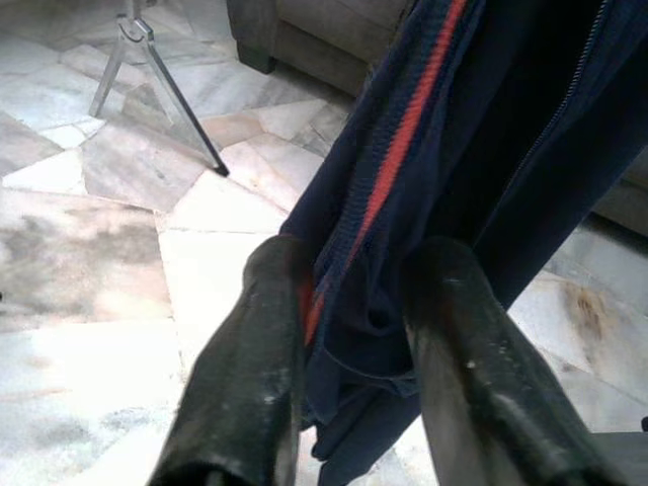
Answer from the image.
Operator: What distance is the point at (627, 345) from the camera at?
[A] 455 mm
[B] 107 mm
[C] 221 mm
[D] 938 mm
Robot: [D] 938 mm
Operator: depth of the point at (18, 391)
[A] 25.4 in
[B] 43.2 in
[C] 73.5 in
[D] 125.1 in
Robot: [A] 25.4 in
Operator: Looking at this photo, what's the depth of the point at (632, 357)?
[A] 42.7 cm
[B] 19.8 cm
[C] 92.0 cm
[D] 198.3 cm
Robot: [C] 92.0 cm
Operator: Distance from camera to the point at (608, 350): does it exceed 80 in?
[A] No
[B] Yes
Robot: [A] No
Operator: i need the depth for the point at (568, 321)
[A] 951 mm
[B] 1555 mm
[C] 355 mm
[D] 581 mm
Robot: [A] 951 mm
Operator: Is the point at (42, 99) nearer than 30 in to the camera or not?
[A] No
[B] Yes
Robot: [A] No
